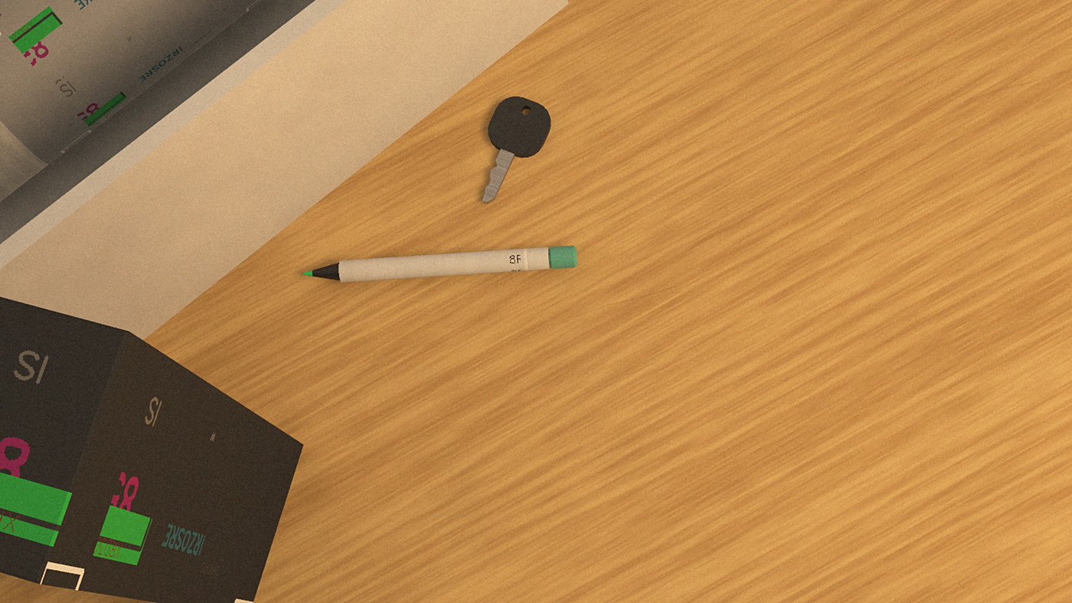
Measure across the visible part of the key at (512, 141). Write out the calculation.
Actual span ≈ 4.7 cm
Endpoints: (484, 203), (531, 100)
Span in the image = √((531 − 484)² + (203 − 100)²) = 113 px
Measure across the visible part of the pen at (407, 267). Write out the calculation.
Actual span ≈ 11.0 cm
Endpoints: (303, 274), (577, 256)
Span in the image = √((577 − 303)² + (274 − 256)²) = 275 px
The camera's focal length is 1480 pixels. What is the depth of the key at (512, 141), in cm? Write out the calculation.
Depth = focal length × actual span / span in the image = 1480 × 4.7 / 113 = 61.6 cm
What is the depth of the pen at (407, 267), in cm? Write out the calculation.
Depth = focal length × actual span / span in the image = 1480 × 11.0 / 275 = 59.2 cm
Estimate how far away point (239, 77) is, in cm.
48.9
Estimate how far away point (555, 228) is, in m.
0.59
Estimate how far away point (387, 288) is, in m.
0.59
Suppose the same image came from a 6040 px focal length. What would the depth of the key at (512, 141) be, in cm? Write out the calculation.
Depth = focal length × actual span / span in the image = 6040 × 4.7 / 113 = 251.2 cm
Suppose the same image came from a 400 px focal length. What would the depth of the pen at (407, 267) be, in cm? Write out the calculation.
Depth = focal length × actual span / span in the image = 400 × 11.0 / 275 = 16.0 cm
